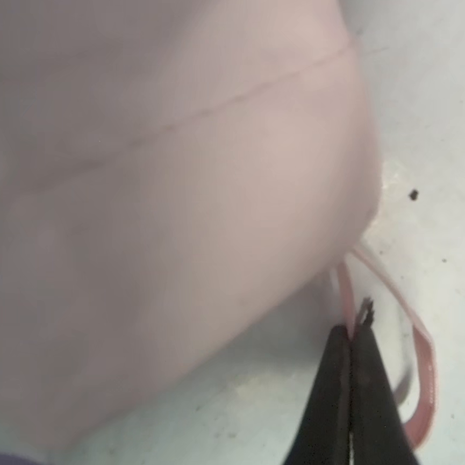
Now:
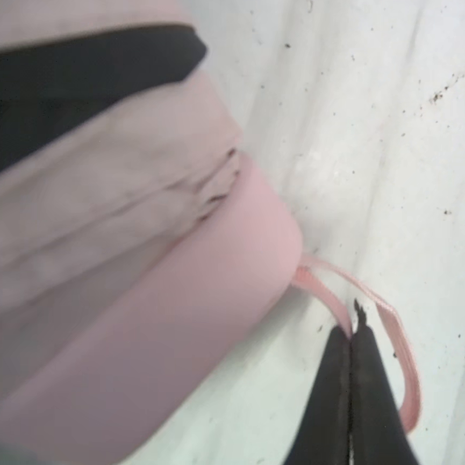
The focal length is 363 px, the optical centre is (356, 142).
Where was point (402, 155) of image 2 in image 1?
out of view
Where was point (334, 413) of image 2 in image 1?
on the gripper
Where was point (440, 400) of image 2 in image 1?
out of view
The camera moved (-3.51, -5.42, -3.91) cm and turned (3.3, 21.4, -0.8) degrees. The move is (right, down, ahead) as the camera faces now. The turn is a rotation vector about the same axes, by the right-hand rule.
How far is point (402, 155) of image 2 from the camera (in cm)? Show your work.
Match in image 1: out of view, so can't triangulate
Depth by eye ≈ 12.2 cm
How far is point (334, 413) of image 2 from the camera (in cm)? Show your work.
Match in image 1: it moves with the camera, so can't triangulate
Depth by eye ≈ 6.6 cm
